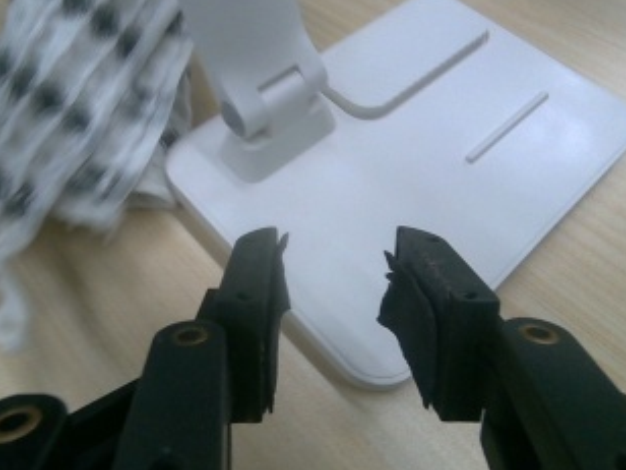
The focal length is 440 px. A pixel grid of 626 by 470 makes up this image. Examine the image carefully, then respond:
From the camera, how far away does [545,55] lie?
0.204m

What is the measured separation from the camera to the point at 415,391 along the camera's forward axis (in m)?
0.144

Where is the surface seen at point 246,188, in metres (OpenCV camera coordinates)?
(-0.025, -0.017, 0.163)

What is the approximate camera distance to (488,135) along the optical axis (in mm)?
180

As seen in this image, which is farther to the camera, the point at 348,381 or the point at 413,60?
the point at 413,60

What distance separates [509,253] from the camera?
15.5cm

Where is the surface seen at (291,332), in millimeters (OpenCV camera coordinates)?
(-8, 34, 152)

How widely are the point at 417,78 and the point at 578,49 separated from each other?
0.107 metres

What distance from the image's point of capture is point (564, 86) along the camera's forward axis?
0.641 ft

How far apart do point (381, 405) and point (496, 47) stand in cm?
16.6

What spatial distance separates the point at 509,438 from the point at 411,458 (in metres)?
0.080

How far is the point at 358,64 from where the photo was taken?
191mm

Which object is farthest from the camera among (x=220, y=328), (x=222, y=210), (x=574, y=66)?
(x=574, y=66)

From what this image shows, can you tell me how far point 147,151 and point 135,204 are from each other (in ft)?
0.089

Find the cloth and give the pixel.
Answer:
[41, 112]

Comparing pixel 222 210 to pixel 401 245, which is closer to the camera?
pixel 401 245

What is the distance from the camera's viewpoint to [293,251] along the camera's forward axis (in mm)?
151

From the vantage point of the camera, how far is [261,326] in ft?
0.229
